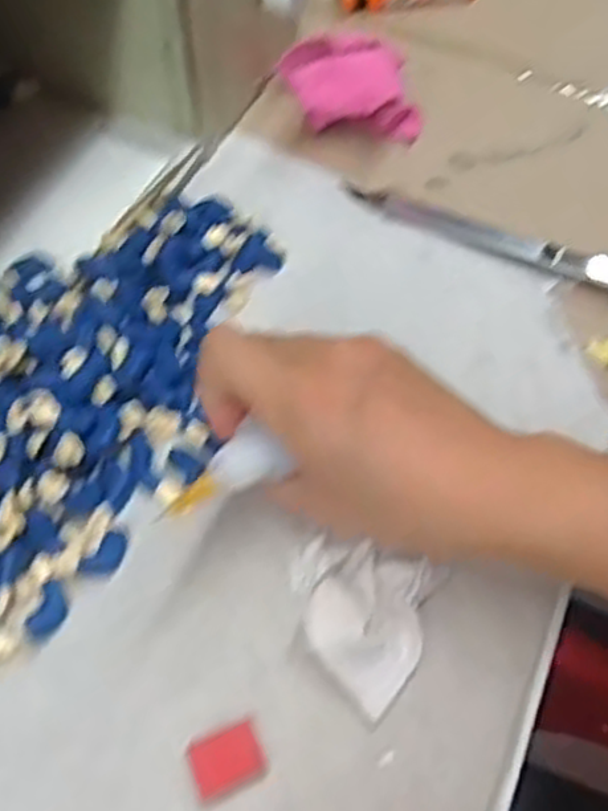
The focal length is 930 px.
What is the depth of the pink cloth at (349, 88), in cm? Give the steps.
Edge pixels: (280, 79), (404, 79)
Real size ≈ 6.2 cm
Size in pixels = 404 - 280 = 124 px
Depth = focal length × real size / size in pixels = 930 × 6.2 / 124 = 46.5 cm
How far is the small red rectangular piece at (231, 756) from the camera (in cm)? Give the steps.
Edge pixels: (190, 776), (263, 746)
Real size ≈ 2.5 cm
Size in pixels = √((263 - 190)² + (776 - 746)²) = 79 px
Depth = focal length × real size / size in pixels = 930 × 2.5 / 79 = 29.4 cm
